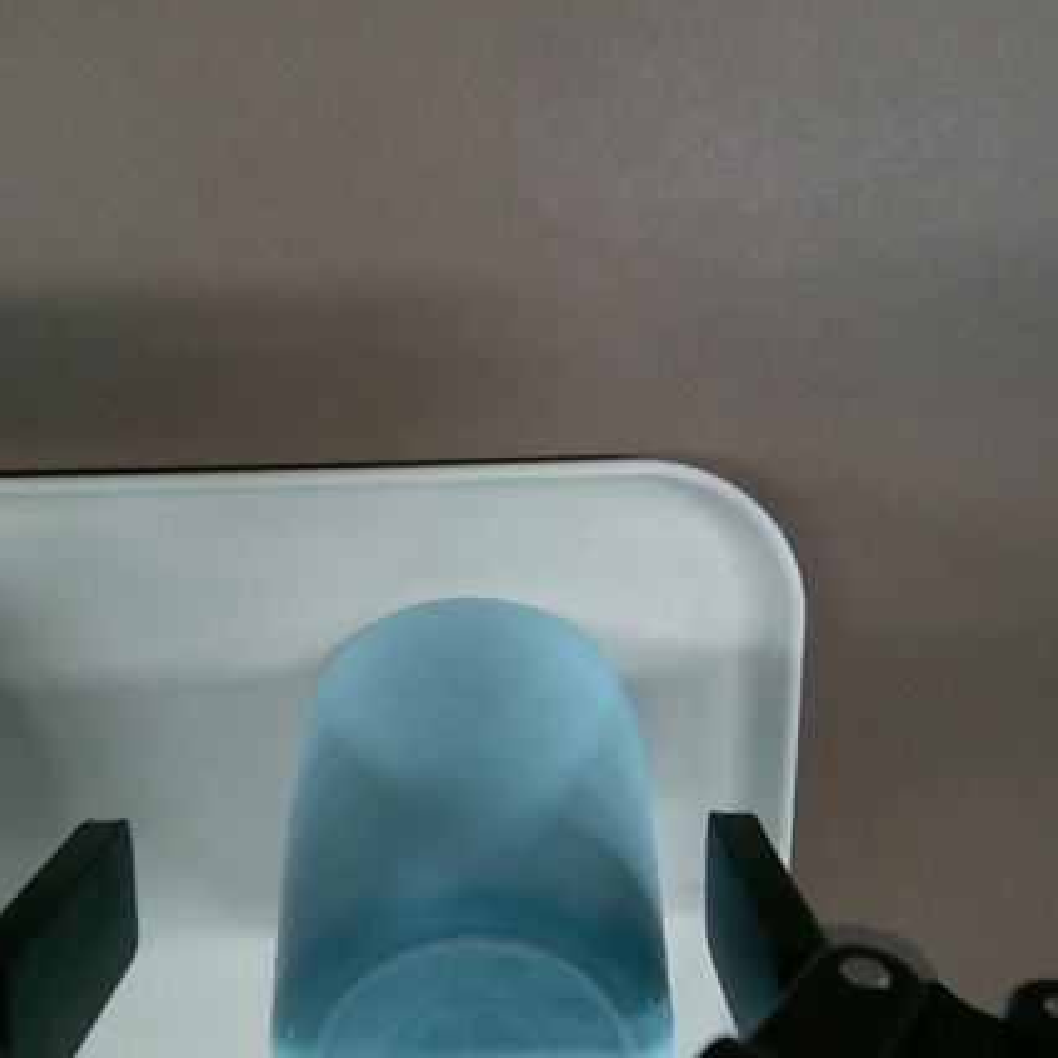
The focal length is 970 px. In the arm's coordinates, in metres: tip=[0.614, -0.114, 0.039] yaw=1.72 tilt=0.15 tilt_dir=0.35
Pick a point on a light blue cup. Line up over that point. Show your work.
Light blue cup: pixel (468, 869)
Going straight down, the gripper lands at: (424, 835)
Gap right in the picture ≈ 0.008 m
Gap up in the picture ≈ 0.017 m, after correcting for the viewing angle (in raw pixels, the point is below the landing spot)
Picture right, in the arm's axes = (cos(yaw), sin(yaw)) = (cos(1.72), sin(1.72)) = (-0.149, 0.989)
Picture up, in the arm's axes = (-sin(yaw), cos(yaw)) = (-0.989, -0.149)
Move = gap right × picture right + gap up × picture up = 0.008 × (-0.149, 0.989) + 0.017 × (-0.989, -0.149) = (-0.018, 0.005) m
Target = tip + move = (0.614, -0.114) + (-0.018, 0.005) = (0.596, -0.109) m
Distance to move = √((-0.018)² + 0.005²) = 0.019 m
Lined up before the move (within 0.02 m)? 0.019 < 0.02, so yes
